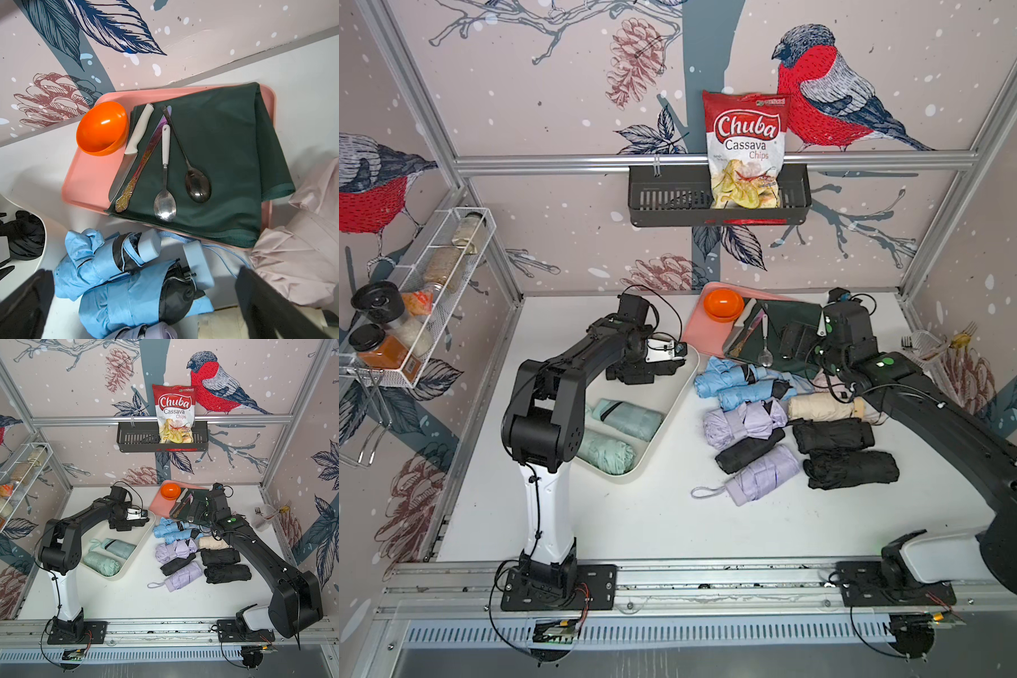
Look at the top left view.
(1) How long is a straight line from the fingertips to the blue umbrella at (128, 295)?
Solution: ~183 millimeters
